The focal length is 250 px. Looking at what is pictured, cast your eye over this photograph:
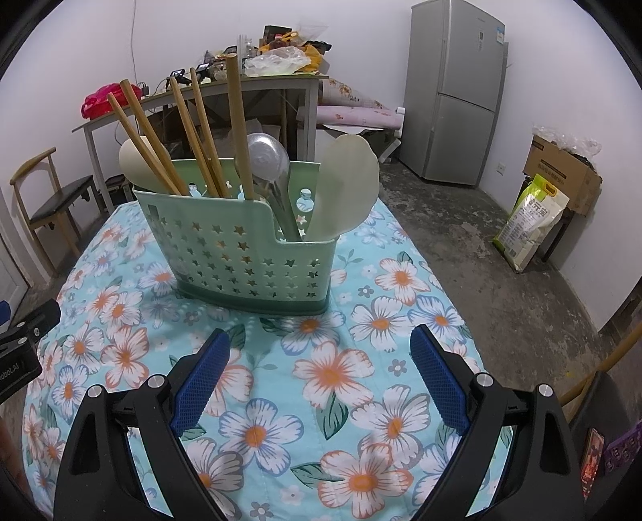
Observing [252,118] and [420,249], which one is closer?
[420,249]

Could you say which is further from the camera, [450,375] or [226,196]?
[226,196]

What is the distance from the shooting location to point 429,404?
0.574ft

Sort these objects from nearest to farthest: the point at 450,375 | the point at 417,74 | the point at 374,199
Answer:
the point at 450,375, the point at 374,199, the point at 417,74

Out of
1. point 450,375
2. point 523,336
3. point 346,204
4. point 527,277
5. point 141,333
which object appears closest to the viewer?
point 450,375

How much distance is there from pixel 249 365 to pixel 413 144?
6.859 ft

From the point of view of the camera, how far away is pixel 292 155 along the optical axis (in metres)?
1.593

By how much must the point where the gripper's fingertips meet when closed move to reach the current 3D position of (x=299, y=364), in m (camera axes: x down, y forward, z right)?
(0.051, 0.075, -0.017)

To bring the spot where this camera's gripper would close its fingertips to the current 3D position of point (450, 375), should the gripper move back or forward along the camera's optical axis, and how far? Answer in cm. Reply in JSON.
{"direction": "back", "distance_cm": 6.1}

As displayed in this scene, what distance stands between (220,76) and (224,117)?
803 millimetres

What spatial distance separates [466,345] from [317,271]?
179 mm

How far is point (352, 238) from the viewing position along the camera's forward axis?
32.3 cm

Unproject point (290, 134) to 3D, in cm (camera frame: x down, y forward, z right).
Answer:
(-90.1, 152.8, -18.9)

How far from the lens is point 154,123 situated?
1226 mm

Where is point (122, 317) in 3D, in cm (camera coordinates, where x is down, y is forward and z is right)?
(5.8, 20.5, -21.5)

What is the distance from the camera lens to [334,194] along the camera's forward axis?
182 millimetres

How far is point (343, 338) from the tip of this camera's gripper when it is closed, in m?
0.105

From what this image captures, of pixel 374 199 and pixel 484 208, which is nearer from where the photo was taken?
pixel 374 199

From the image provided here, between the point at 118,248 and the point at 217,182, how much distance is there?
0.250 m

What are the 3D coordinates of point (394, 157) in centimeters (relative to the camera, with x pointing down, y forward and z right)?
(-98.8, 204.5, 69.8)

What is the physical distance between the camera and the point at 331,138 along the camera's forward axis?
160.6 centimetres

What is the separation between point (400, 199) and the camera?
1503 millimetres

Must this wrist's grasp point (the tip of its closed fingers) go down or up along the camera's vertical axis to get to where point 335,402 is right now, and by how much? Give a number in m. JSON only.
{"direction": "down", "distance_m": 0.076}

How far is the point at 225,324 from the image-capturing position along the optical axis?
0.746ft

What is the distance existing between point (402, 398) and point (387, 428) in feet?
0.102

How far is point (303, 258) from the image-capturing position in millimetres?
193

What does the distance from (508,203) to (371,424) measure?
2154mm
